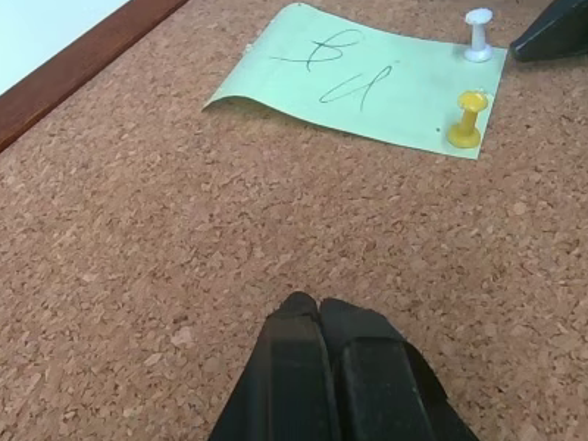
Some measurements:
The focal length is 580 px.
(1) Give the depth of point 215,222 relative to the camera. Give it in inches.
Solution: 5.0
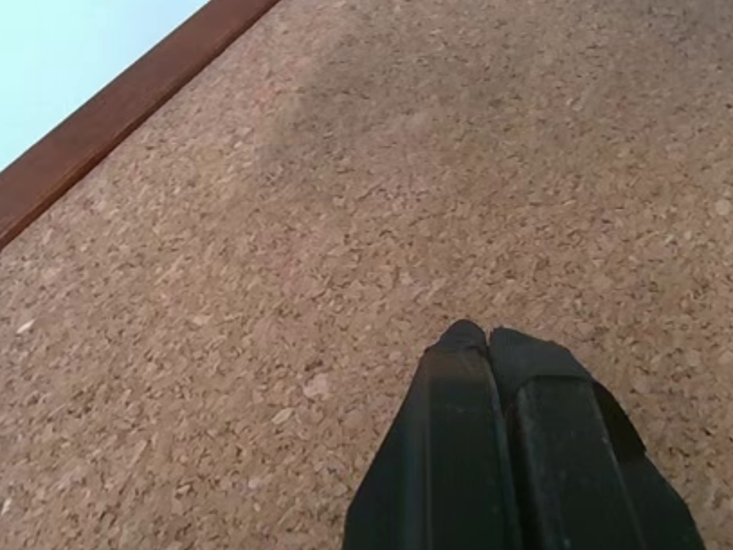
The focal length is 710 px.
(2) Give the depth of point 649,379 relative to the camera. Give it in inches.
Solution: 3.8
